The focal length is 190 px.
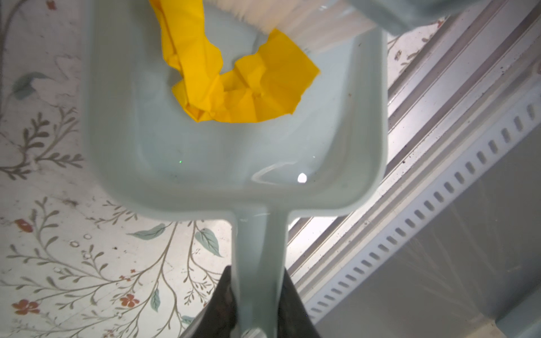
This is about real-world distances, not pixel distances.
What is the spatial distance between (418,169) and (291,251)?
128 millimetres

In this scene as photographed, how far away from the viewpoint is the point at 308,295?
20.6 centimetres

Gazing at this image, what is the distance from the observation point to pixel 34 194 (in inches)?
4.83

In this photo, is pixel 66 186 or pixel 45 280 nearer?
pixel 66 186

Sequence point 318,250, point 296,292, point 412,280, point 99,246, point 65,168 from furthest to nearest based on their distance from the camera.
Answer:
1. point 412,280
2. point 318,250
3. point 99,246
4. point 65,168
5. point 296,292

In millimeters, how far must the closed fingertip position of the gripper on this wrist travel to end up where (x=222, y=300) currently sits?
26

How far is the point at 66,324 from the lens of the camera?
17.2cm

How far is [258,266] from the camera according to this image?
72 mm

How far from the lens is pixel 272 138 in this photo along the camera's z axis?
0.101 metres

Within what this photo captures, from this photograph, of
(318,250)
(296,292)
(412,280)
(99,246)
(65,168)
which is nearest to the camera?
(296,292)

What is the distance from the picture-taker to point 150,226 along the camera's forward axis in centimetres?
14.4

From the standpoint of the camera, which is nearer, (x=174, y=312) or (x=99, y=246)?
(x=99, y=246)

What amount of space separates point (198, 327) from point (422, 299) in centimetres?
32.0

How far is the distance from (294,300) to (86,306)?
20.1 cm

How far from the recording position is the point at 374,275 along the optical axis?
8.27 inches

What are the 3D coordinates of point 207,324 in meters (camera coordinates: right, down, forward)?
(-0.015, 0.047, 0.061)

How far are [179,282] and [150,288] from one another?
0.085 feet

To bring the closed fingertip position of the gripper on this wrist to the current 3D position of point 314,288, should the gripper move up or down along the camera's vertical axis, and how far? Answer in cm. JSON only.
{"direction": "down", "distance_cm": 6.9}

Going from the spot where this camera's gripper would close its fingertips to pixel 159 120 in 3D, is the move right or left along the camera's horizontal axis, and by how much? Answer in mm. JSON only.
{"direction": "left", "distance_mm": 44}

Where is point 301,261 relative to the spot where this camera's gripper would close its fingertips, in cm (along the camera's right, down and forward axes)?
(4.8, 3.6, 9.3)

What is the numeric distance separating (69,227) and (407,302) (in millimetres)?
367

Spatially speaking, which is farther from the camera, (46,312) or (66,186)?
(46,312)

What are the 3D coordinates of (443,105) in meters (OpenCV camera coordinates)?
(0.142, -0.044, 0.142)

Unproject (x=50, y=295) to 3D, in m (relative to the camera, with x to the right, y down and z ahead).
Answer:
(-0.169, 0.099, 0.157)

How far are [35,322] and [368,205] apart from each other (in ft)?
1.019

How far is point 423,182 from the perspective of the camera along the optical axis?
6.55 inches

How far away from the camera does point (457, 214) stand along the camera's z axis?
0.623 ft
